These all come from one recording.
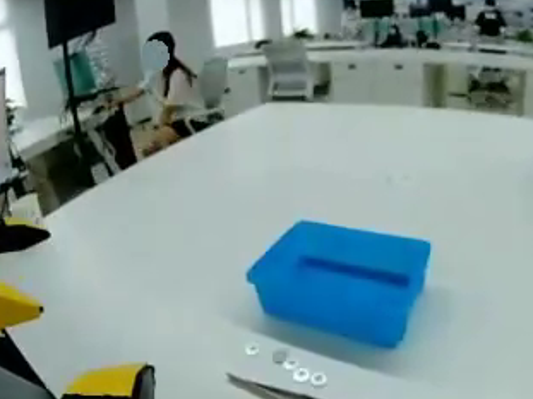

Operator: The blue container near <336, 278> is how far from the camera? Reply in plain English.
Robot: The blue container near <336, 278> appears at a camera distance of 16.0in.
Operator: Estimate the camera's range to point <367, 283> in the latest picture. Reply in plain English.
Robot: From where the picture was taken, point <367, 283> in the latest picture is about 15.3in away.
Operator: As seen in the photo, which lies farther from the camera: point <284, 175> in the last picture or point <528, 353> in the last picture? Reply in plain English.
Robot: Of point <284, 175> in the last picture and point <528, 353> in the last picture, the one with the larger depth is point <284, 175> in the last picture.
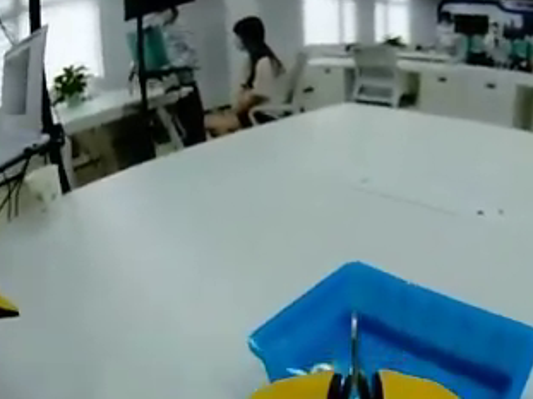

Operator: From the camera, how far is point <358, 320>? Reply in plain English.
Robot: The camera sees point <358, 320> at a depth of 11.4in.
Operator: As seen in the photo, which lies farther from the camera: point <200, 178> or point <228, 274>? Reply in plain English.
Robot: From the camera's viewpoint, the farther of point <200, 178> and point <228, 274> is point <200, 178>.
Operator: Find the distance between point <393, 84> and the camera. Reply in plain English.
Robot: The camera sees point <393, 84> at a depth of 107.8in.
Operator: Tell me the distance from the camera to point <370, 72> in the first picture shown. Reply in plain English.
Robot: The depth at point <370, 72> in the first picture shown is 103.3in.
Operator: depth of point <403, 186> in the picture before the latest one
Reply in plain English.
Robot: The distance from the camera to point <403, 186> in the picture before the latest one is 23.2in.
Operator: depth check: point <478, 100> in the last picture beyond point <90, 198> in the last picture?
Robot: yes
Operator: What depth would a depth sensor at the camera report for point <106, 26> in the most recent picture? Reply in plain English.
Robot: As far as I can tell, point <106, 26> in the most recent picture is 150.3in from the camera.
